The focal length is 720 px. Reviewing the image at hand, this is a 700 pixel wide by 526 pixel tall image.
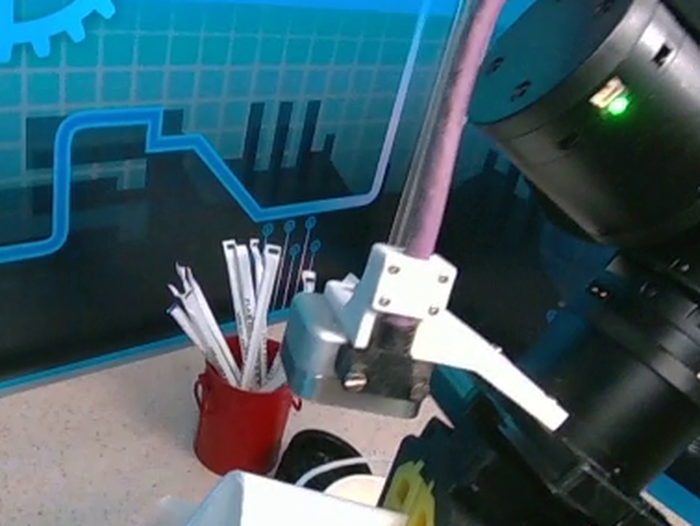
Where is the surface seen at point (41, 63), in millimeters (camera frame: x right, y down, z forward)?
(-282, -183, 641)

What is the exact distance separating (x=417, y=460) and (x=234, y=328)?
747mm

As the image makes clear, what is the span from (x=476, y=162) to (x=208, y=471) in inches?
22.65

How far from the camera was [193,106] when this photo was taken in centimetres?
77.7

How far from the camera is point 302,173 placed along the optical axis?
3.073 feet

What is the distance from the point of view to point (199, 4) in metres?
0.725

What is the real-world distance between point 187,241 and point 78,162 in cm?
18.4

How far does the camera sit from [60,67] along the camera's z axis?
0.655m

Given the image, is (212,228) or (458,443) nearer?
(458,443)

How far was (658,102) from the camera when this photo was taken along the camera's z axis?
0.613 ft

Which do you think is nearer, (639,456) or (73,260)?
(639,456)

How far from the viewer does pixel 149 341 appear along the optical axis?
89.0cm

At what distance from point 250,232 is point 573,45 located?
0.758 meters

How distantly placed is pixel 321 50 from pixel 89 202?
0.325 metres

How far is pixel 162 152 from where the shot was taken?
77.6cm

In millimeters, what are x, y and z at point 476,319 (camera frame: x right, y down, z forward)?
(183, 84, 1085)

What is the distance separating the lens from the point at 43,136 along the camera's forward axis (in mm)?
672

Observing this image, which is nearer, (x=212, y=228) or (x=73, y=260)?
(x=73, y=260)

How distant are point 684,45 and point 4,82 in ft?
1.954

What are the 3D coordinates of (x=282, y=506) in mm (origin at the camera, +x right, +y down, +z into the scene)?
(-22, 79, 228)

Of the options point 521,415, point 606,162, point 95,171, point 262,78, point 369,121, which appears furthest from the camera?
point 369,121

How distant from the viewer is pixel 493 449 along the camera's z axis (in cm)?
22.1

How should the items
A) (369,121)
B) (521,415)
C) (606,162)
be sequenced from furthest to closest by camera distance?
(369,121)
(521,415)
(606,162)
